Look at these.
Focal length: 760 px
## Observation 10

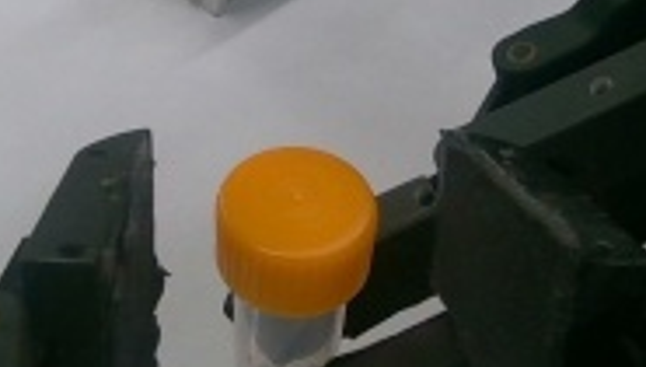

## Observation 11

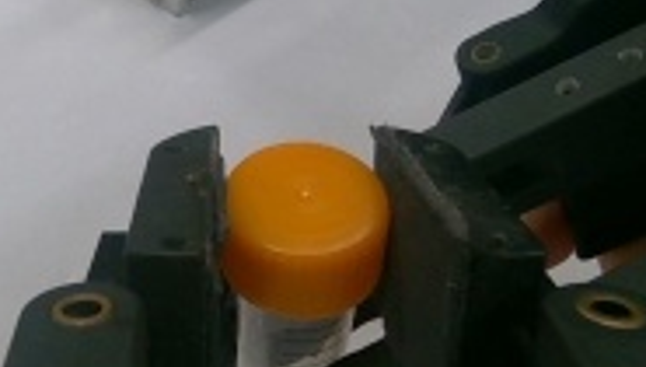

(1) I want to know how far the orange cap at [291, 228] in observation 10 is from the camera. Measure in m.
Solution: 0.095 m
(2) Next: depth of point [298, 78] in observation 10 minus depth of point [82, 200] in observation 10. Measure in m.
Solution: 0.241 m
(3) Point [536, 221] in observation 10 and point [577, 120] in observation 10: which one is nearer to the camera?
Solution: Point [536, 221] in observation 10
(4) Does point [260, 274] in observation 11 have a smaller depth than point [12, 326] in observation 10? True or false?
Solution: False
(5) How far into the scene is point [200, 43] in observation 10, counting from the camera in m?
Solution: 0.329 m
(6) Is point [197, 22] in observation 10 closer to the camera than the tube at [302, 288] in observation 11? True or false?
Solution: False
